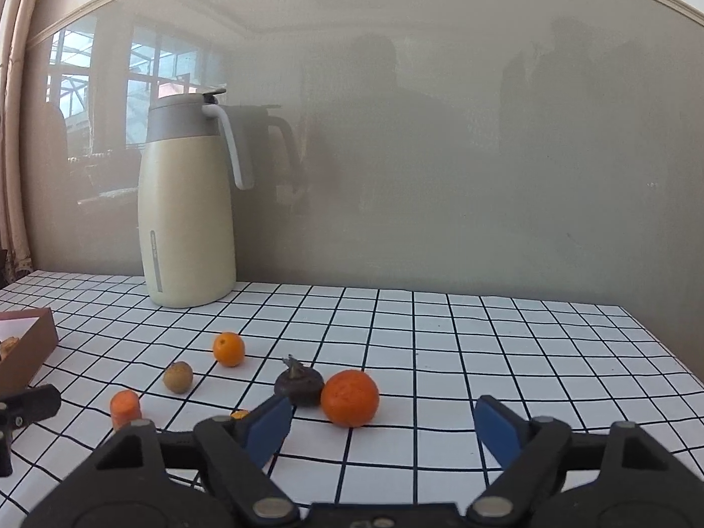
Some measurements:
Operator: Can you tell whether the small orange fruit at (350, 396) is farther from the camera or closer to it than the cream thermos jug at (183, 194)?
Robot: closer
Operator: The dark fruit at (300, 382) stays put; if you carried the cream thermos jug at (183, 194) there, would you move it right or left across the image?
Robot: right
Operator: Ignoring horizontal offset, is the cream thermos jug at (183, 194) down or up from the small orange fruit at (350, 396) in the frame?
Robot: up
Operator: Measured from the camera's view, what's the offset of the dark fruit at (300, 382) from the small orange fruit at (350, 396) in left/right, up/down and forward/back? Use centimeters.
Robot: 4.2 left; 0.4 up; 2.5 forward
Operator: Does the small orange fruit at (350, 396) have a width above 2.9 cm?
Robot: Yes.
